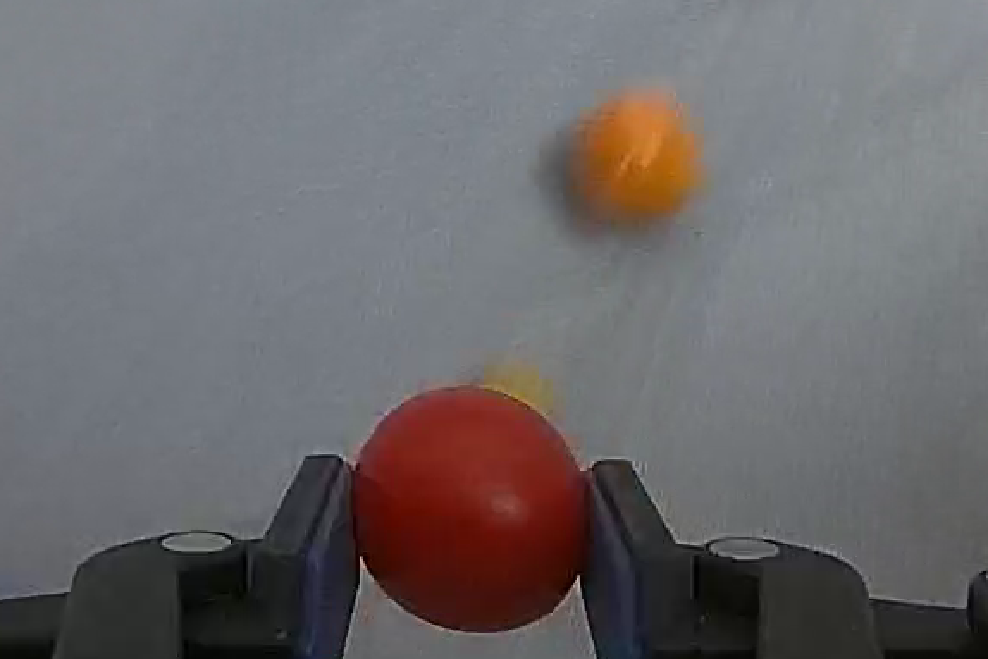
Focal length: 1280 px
The camera sees the orange at column 630, row 159 at a depth of 15 inches.
From the lens, the glossy red tomato at column 469, row 486 is about 5 inches away.
